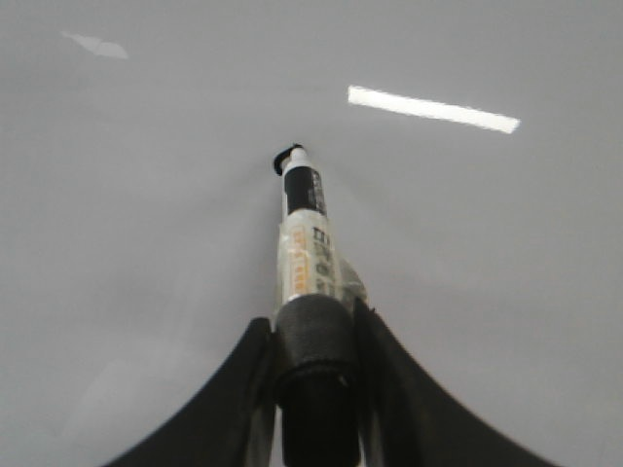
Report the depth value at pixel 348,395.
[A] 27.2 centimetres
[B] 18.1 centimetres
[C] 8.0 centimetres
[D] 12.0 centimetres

[C] 8.0 centimetres

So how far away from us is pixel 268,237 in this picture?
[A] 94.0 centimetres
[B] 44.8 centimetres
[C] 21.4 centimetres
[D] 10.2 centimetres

[C] 21.4 centimetres

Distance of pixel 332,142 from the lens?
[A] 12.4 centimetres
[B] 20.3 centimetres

[B] 20.3 centimetres

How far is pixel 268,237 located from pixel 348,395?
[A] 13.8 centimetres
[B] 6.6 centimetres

[A] 13.8 centimetres

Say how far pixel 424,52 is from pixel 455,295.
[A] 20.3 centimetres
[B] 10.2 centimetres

[B] 10.2 centimetres

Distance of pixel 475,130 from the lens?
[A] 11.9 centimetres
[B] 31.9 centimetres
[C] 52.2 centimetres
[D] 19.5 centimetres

[D] 19.5 centimetres

